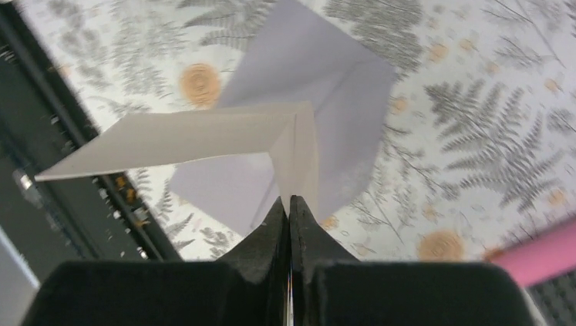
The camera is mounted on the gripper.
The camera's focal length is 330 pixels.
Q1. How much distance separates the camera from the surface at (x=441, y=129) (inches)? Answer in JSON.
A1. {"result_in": 12.4}

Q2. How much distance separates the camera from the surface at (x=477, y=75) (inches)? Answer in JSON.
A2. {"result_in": 12.0}

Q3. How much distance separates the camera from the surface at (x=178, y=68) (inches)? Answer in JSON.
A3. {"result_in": 12.7}

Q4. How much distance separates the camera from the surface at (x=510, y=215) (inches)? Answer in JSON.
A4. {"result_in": 12.7}

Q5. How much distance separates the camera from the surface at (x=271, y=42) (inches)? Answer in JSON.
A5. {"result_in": 12.3}

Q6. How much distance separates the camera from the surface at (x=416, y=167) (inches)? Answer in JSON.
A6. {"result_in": 12.7}

